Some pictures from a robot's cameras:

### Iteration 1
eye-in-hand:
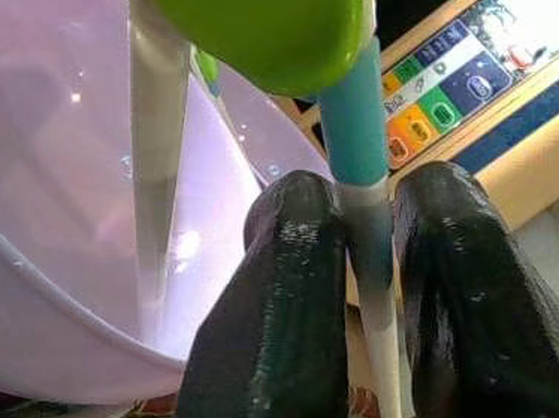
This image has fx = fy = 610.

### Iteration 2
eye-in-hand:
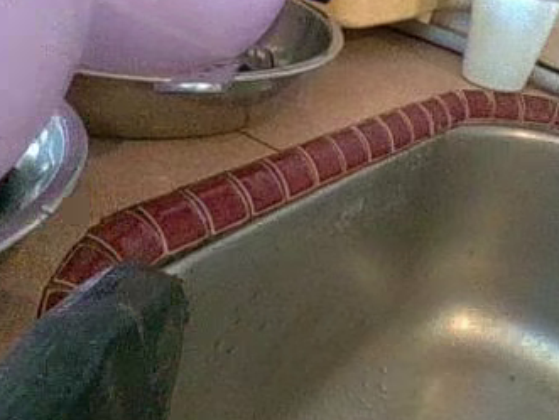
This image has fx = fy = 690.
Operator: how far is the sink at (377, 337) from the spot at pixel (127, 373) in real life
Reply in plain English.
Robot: The direct distance between the spot at pixel (127, 373) and the sink at (377, 337) works out to 0.300 m.
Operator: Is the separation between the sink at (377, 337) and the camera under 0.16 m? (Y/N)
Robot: N
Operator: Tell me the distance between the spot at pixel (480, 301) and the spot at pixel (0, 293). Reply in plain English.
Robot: Taking depth into account, the spot at pixel (480, 301) and the spot at pixel (0, 293) are 0.289 m apart.
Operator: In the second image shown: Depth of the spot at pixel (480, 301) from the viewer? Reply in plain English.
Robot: The spot at pixel (480, 301) is at a depth of 0.390 m.
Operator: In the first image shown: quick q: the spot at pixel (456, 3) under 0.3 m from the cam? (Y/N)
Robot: N
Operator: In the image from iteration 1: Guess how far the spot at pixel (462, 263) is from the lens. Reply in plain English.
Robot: The spot at pixel (462, 263) lies at roughly 0.068 m from the camera.
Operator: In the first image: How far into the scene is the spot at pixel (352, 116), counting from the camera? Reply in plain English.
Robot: The spot at pixel (352, 116) has a depth from the camera of 0.075 m.
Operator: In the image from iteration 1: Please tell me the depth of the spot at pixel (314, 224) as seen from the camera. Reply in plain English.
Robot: The camera is separated from the spot at pixel (314, 224) by 0.078 m.
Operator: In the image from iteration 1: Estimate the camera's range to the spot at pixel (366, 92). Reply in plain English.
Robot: The camera is separated from the spot at pixel (366, 92) by 0.073 m.
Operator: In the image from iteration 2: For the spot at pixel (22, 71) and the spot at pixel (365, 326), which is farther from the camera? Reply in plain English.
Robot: Looking at the spot at pixel (22, 71) and the spot at pixel (365, 326), the one further back is the spot at pixel (365, 326).
